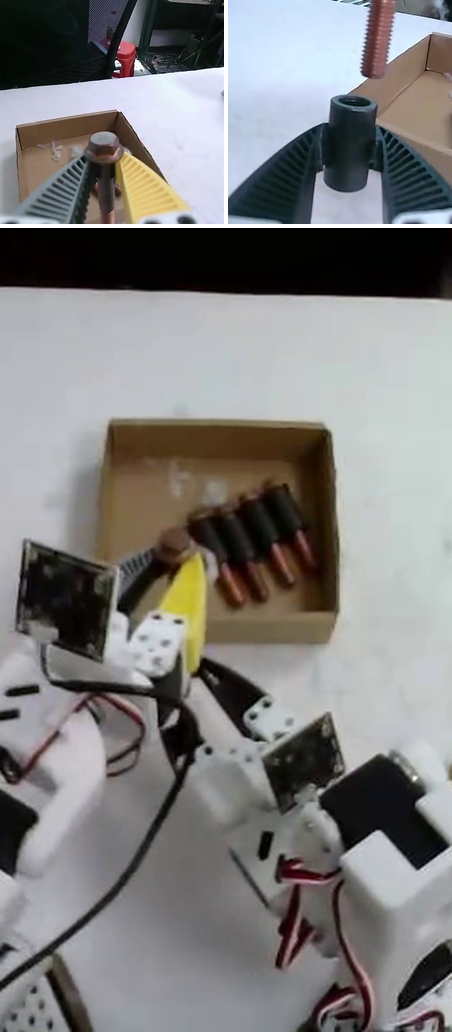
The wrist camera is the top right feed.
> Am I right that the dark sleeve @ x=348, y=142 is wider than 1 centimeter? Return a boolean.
True
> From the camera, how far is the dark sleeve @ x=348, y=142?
Roughly 11.9 centimeters
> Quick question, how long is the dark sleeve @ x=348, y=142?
Roughly 4.1 centimeters
